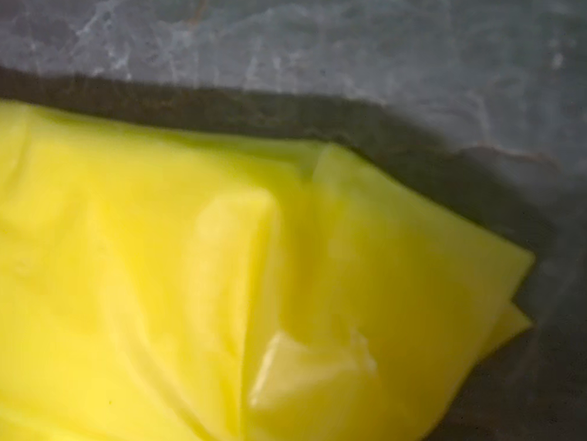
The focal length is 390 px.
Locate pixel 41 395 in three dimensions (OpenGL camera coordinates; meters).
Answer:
(-0.073, -0.047, -0.105)

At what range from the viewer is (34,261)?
0.103m

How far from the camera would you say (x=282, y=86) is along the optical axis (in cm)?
9.4

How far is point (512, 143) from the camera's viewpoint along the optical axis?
79 mm

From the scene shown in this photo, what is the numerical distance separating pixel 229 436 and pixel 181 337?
0.96 inches

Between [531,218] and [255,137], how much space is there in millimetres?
60

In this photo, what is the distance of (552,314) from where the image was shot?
3.05 inches

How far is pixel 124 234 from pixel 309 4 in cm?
6.3

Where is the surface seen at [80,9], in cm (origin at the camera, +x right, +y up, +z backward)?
(-6.0, 5.4, -11.3)

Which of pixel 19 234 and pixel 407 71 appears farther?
pixel 19 234

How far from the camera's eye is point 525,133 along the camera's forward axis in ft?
0.256

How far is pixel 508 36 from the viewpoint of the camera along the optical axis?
79mm

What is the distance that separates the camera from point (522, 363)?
0.080 meters

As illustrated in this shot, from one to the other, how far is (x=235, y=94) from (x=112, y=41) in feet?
0.134

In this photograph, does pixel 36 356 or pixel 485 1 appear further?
pixel 36 356

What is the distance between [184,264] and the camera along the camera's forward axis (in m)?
0.086

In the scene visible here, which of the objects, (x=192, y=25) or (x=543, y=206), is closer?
(x=543, y=206)

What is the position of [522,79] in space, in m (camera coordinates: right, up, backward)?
(0.041, 0.023, -0.078)

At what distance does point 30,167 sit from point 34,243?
0.019 m

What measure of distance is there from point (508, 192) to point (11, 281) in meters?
0.127

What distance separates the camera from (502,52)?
0.079m
